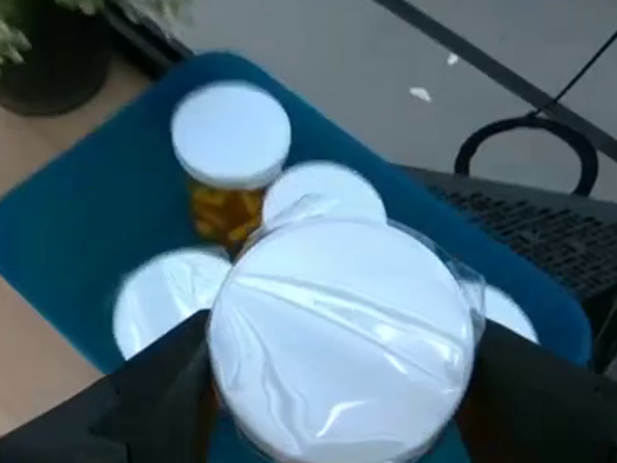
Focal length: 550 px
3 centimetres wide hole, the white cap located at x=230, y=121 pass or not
No
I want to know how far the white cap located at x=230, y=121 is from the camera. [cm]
Approximately 20.6 centimetres.
